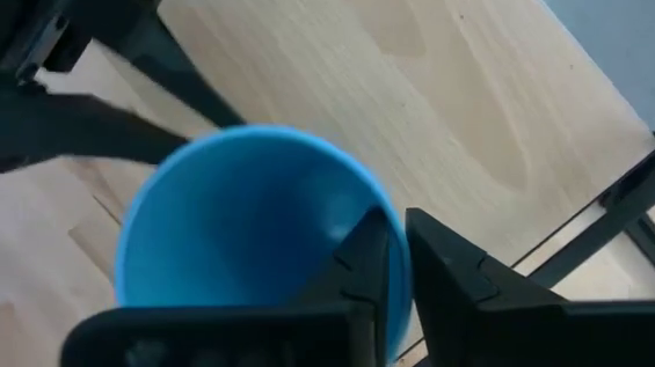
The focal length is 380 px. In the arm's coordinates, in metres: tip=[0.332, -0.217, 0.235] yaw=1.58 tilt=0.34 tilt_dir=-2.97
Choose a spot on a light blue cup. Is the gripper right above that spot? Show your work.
Light blue cup: at (248, 206)
Spot straight below the gripper: (398, 189)
Error right in the picture ≈ -0.054 m
Error up in the picture ≈ 0.000 m
Picture right, in the arm's axes = (cos(yaw), sin(yaw)) = (cos(1.58), sin(1.58)) = (-0.009, 1.000)
Picture up, in the arm's axes = (-sin(yaw), cos(yaw)) = (-1.000, -0.009)
Move = error right × picture right + error up × picture up = -0.054 × (-0.009, 1.000) + 0.000 × (-1.000, -0.009) = (0.000, -0.054) m
Target = tip + move = (0.332, -0.217) + (0.000, -0.054) = (0.332, -0.271) m
Distance to move = √(0.000² + (-0.054)²) = 0.054 m
Lined up (within 0.02 m)? 0.054 ≥ 0.02, so no
